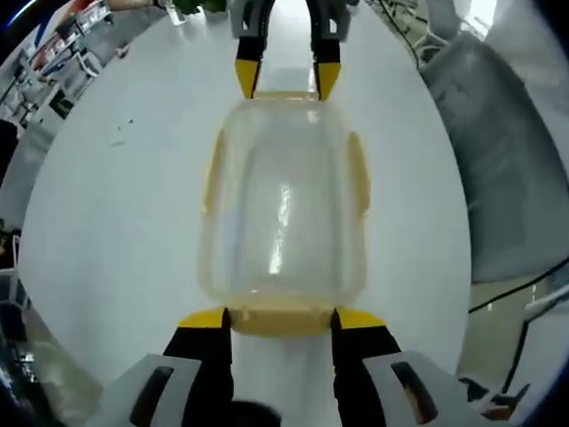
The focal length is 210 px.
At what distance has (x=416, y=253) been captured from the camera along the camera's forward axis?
20.4cm

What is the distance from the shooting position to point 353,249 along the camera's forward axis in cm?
19.9

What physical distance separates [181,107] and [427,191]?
40.4cm

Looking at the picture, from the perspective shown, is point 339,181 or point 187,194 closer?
point 339,181

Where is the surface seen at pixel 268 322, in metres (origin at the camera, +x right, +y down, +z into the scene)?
(-0.009, 0.061, 0.106)

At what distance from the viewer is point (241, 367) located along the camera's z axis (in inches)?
6.95

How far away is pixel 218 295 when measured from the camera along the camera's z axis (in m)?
0.202

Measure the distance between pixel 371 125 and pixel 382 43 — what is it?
0.337 metres

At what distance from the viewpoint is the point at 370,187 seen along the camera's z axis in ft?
0.756

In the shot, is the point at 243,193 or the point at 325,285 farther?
the point at 243,193

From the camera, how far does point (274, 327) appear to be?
0.350ft

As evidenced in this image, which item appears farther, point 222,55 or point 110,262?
point 222,55

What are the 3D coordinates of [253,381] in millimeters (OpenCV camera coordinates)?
(-32, 181, 170)

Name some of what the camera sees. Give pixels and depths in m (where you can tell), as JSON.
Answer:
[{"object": "black cable", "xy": [528, 285]}, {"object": "white round table", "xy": [107, 220], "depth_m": 0.242}, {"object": "grey mesh chair", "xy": [512, 151]}, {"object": "yellow end latch", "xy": [280, 321], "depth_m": 0.106}, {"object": "clear plastic food container", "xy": [280, 210]}]

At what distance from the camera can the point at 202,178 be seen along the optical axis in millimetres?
249

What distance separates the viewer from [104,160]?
0.286 m

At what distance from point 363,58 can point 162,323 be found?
1.848ft

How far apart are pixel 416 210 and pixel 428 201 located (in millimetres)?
26
